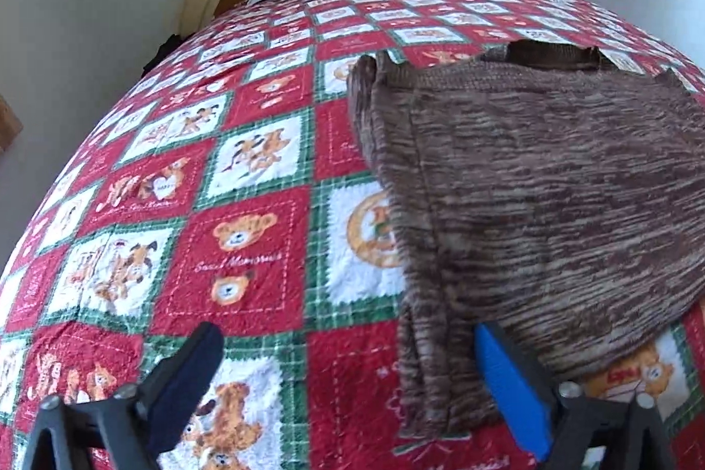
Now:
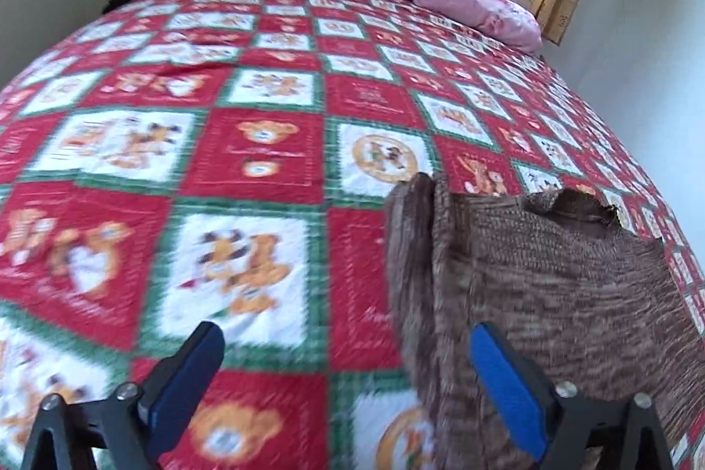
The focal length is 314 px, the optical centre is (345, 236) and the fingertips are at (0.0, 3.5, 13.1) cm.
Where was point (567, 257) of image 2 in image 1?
[533, 80]
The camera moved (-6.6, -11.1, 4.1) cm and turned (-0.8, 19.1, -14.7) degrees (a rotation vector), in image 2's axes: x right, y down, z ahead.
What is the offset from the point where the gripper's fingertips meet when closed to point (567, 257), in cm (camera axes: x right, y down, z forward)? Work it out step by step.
Same point in image 1: (533, 80)
Lens distortion: significant, but it mostly cancels in the depth
Corrected for the turn = (533, 80) rotated by (0.8, -19.1, 14.7) degrees = (440, 130)
Shift in x = 440 − 567 = -127 px
Pixels from centre = 440 − 345 = 95 px
Depth = (focal length × move right − pixels from centre × move ahead) / shift = (314 × (-6.6) − 95 × 4.1) / (-127) = (-2072.4 − 389.5) / (-127) = -2461.9 / (-127) = 19.4 cm
Right of the camera ≈ 16.8 cm
Down from the camera ≈ 1.6 cm
Offset = (right, down, depth) − fingertips = (16.8, 1.6, 19.4) − (0.0, 3.5, 13.1) = (16.8, -1.9, 6.3) cm
Would the fingertips close on that exact spot? no
